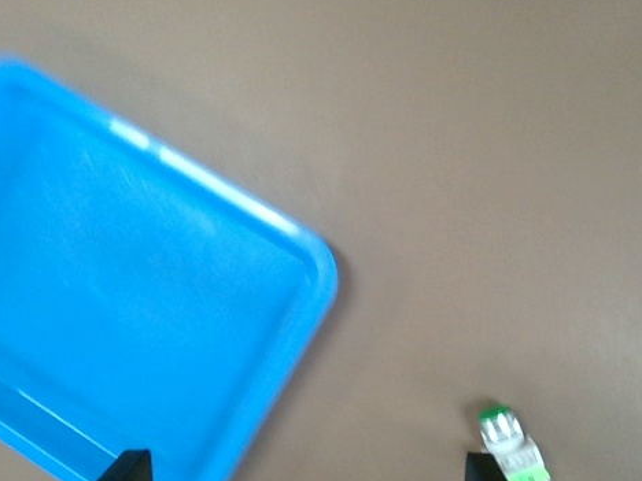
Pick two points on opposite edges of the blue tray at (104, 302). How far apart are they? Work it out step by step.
Actual size ≈ 26.1 cm
Edges: (5, 440), (175, 152)
Size in the image = √((175 − 5)² + (440 − 152)²) = 334 px
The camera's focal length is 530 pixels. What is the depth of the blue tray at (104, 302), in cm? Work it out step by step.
Distance = focal length × actual size / size in the image = 530 × 26.1 / 334 = 41.4 cm
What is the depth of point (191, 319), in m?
0.42
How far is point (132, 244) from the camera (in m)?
0.43
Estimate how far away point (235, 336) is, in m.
0.42
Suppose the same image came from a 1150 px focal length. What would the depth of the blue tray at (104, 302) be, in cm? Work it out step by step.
Distance = focal length × actual size / size in the image = 1150 × 26.1 / 334 = 89.9 cm
